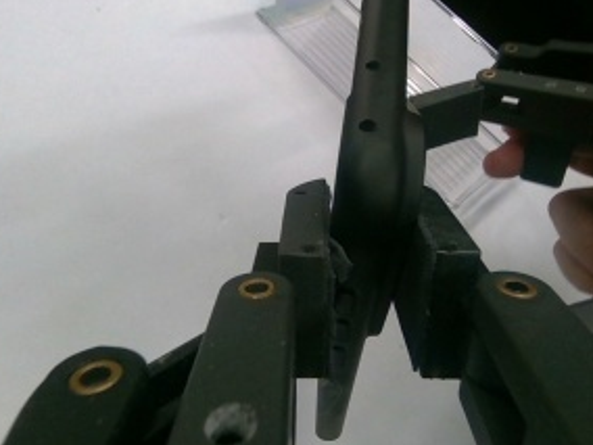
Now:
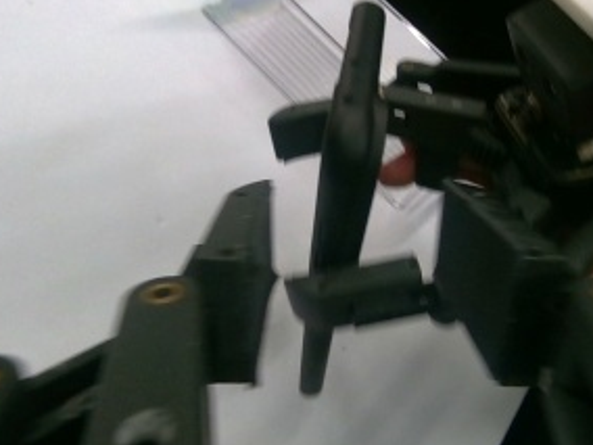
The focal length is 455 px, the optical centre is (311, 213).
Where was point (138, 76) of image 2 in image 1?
[198, 77]
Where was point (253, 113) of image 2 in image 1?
[306, 112]
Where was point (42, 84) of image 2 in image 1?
[111, 87]
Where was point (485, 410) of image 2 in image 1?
hidden
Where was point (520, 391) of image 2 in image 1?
hidden
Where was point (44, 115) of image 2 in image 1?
[114, 117]
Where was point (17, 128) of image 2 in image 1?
[90, 129]
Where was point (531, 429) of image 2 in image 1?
hidden
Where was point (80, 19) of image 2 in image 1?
[143, 24]
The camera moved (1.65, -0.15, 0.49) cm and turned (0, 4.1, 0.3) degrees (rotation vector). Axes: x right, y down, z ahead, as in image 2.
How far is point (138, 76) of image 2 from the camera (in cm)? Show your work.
In image 1: (198, 77)
Lens distortion: small
With the camera's turn undone = (198, 77) rotated by (0, -4.1, -0.3) degrees = (162, 75)
Disparity in x = 162 - 138 = 24 px
Pixels from centre = 162 - 311 = -149 px
Depth = (focal length * move right - pixels from centre * move ahead) / disparity = (455 * 1.65 - (-149) * 0.49) / 24 = (750.75 - (-73.01)) / 24 = 823.76 / 24 = 34.3 cm
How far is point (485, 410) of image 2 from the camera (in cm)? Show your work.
In image 1: hidden, so can't triangulate
Depth ~ 30.3 cm
